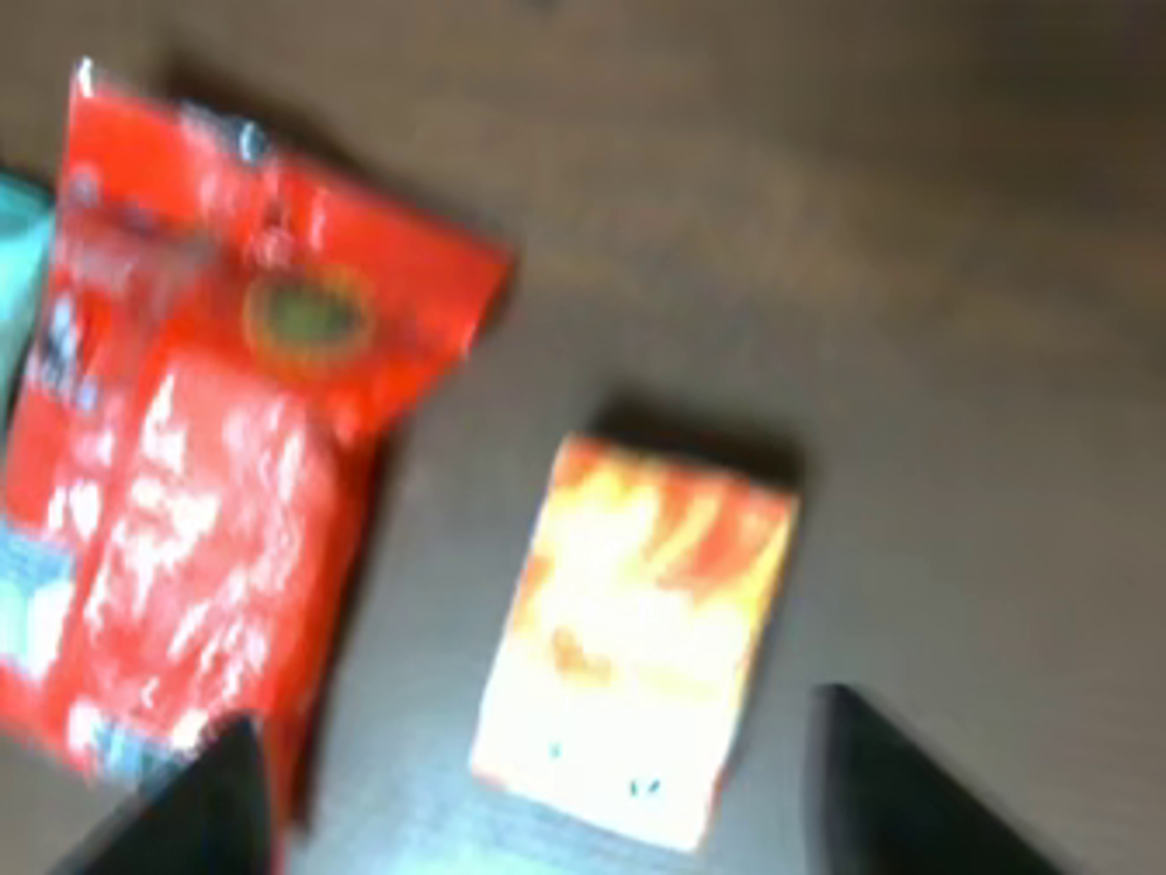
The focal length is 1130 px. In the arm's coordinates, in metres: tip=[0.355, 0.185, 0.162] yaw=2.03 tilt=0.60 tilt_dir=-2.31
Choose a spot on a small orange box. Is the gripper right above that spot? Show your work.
Small orange box: pixel (661, 532)
Going straight down, the gripper lands at: (684, 638)
Gap right in the picture ≈ -0.004 m
Gap up in the picture ≈ 0.021 m
Picture right, in the arm's axes = (cos(yaw), sin(yaw)) = (cos(2.03), sin(2.03)) = (-0.443, 0.896)
Picture up, in the arm's axes = (-sin(yaw), cos(yaw)) = (-0.896, -0.443)
Move = gap right × picture right + gap up × picture up = -0.004 × (-0.443, 0.896) + 0.021 × (-0.896, -0.443) = (-0.017, -0.013) m
Goal = tip + move = (0.355, 0.185) + (-0.017, -0.013) = (0.338, 0.172) m
Length of the move = √((-0.017)² + (-0.013)²) = 0.021 m
Lined up (within 0.02 m)? 0.021 ≥ 0.02, so no
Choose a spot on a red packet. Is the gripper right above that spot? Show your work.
Red packet: pixel (268, 303)
Going straight down, the gripper lands at: (684, 638)
Gap right in the picture ≈ -0.092 m
Gap up in the picture ≈ 0.072 m
Picture right, in the arm's axes = (cos(yaw), sin(yaw)) = (cos(2.03), sin(2.03)) = (-0.443, 0.896)
Picture up, in the arm's axes = (-sin(yaw), cos(yaw)) = (-0.896, -0.443)
Move = gap right × picture right + gap up × picture up = -0.092 × (-0.443, 0.896) + 0.072 × (-0.896, -0.443) = (-0.024, -0.114) m
Goal = tip + move = (0.355, 0.185) + (-0.024, -0.114) = (0.331, 0.071) m
Length of the move = √((-0.024)² + (-0.114)²) = 0.116 m
Lined up (within 0.02 m)? 0.116 ≥ 0.02, so no
